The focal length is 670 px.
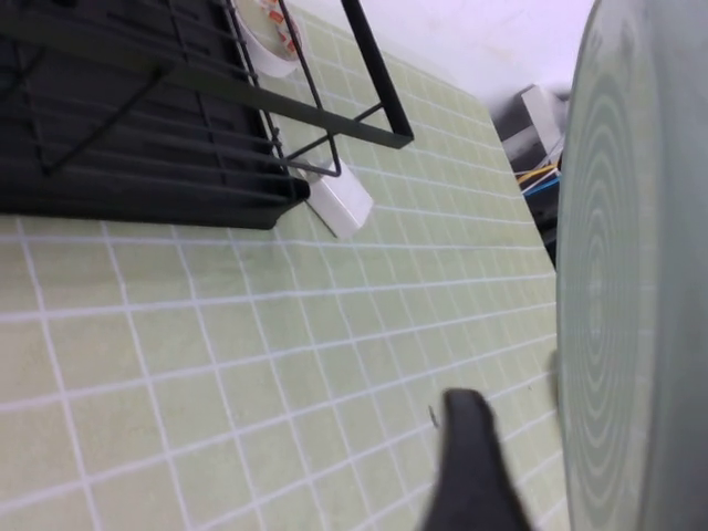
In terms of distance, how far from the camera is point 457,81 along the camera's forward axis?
941 mm

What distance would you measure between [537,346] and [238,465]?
0.49m

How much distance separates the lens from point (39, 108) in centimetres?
37.0

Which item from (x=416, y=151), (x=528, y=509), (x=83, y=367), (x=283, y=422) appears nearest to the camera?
(x=83, y=367)

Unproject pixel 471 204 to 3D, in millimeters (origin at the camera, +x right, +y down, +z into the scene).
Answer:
(152, -90, 841)

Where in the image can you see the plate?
(620, 278)

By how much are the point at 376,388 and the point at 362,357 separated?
0.087 feet

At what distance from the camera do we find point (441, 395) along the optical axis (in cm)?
58.8

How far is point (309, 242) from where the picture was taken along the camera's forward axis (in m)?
0.55

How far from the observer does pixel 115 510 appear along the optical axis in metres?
0.33

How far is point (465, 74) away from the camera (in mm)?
935

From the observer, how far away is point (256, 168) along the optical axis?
48.5 cm

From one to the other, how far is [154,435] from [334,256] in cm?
24.5

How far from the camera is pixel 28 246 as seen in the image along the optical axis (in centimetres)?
35.6

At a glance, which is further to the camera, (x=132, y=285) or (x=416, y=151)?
(x=416, y=151)

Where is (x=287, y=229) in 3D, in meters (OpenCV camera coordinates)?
(-0.051, -0.036, 0.530)

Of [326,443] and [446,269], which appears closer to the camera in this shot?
[326,443]

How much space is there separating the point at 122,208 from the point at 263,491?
0.18 metres
